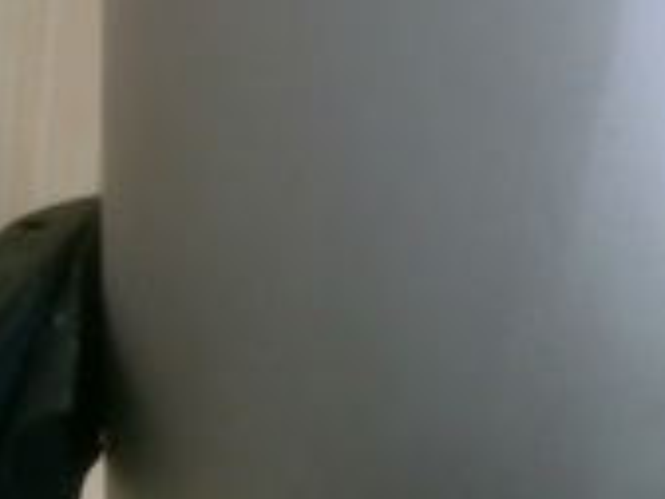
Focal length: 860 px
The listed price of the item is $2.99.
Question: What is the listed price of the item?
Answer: $2.99

Question: Estimate the distance that separates the spot at (492, 199) and the point at (184, 108). Round it.
Answer: ~2 centimeters

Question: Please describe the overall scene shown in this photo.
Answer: A smooth, plain grey surface fills most of the view and grows brighter towards the right. At the left edge there is a dark, blurry part, likely belonging to the gripper, with a pale, wood-like background above it.

Question: camera to the spot at (492, 199) distance pls
Round it.
Answer: ~5 centimeters

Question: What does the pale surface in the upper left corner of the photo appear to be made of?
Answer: It appears to be wood.

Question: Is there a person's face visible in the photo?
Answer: No, there is not.

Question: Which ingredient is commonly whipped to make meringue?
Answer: Egg whites

